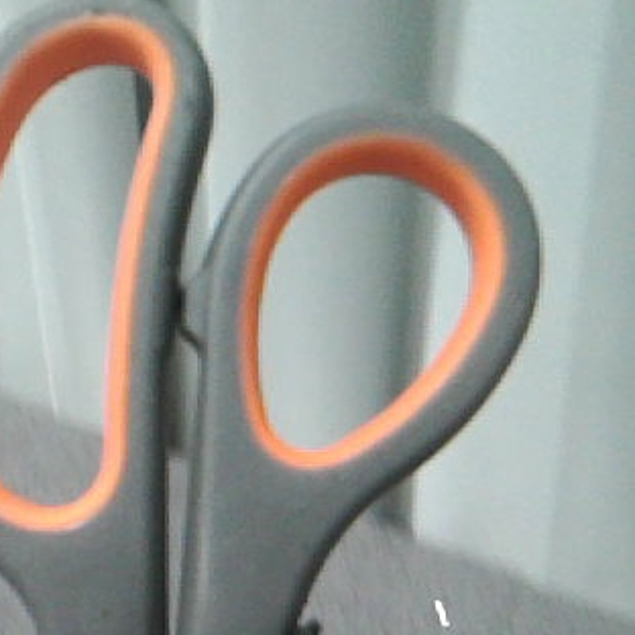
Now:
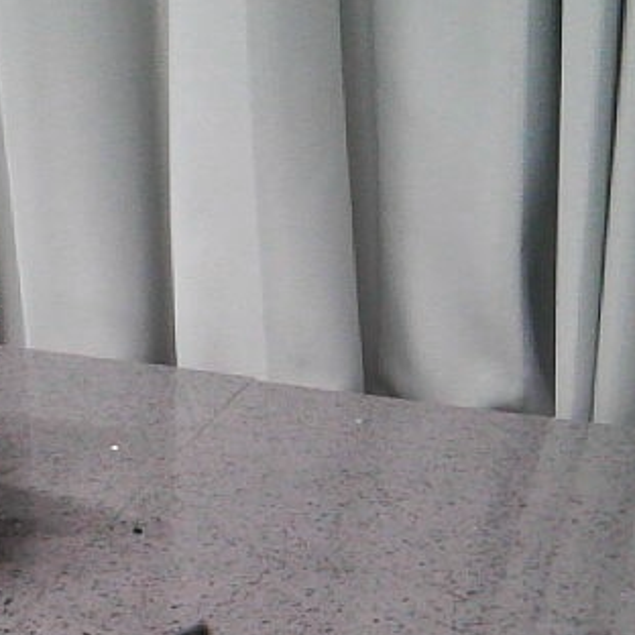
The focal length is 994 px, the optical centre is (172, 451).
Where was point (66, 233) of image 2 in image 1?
[287, 358]
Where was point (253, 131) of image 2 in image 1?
[585, 289]
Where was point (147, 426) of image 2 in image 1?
out of view
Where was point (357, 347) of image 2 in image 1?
out of view
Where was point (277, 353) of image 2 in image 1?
[565, 559]
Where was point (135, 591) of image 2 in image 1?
out of view
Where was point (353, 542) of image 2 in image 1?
out of view
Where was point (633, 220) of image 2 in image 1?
out of view
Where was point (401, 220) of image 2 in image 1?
out of view
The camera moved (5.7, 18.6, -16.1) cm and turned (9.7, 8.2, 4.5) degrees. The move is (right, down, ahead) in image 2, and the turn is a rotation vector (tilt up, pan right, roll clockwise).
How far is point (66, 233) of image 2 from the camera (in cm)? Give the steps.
In image 1: (287, 358)
Lens distortion: small
Without the rotation = (287, 358) rotated by (-9.7, -8.2, -4.5) degrees = (143, 524)
Shift in y = 524 − 233 = 291 px
Pixels from centre = 524 − 451 = 73 px
Depth = (focal length × move down − pixels from centre × move ahead) / shift = (994 × 18.6 − 73 × (-16.1)) / 291 = (18488.4 − (-1175.3)) / 291 = 19663.7 / 291 = 67.6 cm
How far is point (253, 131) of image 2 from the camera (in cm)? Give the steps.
In image 1: (585, 289)
Lens distortion: small
Without the rotation = (585, 289) rotated by (-9.7, -8.2, -4.5) degrees = (415, 438)
Shift in y = 438 − 131 = 307 px
Pixels from centre = 438 − 451 = -13 px
Depth = (focal length × move down − pixels from centre × move ahead) / shift = (994 × 18.6 − (-13) × (-16.1)) / 307 = (18488.4 − 209.3) / 307 = 18279.1 / 307 = 59.5 cm
